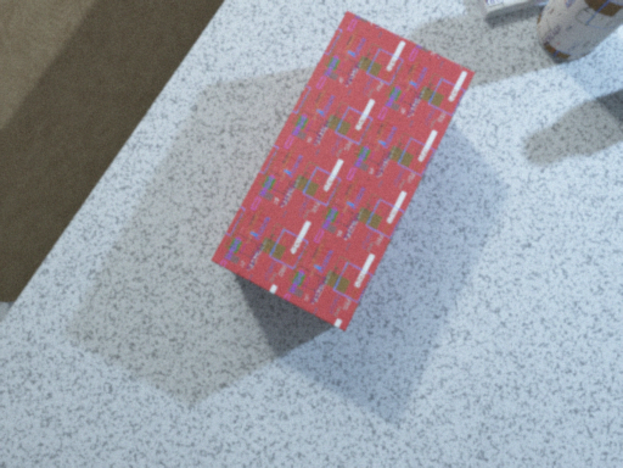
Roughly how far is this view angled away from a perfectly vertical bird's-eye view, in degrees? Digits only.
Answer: 7
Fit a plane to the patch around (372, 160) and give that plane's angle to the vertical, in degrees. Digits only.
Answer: 90
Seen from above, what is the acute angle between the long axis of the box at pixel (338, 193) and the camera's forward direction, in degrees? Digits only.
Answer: 28
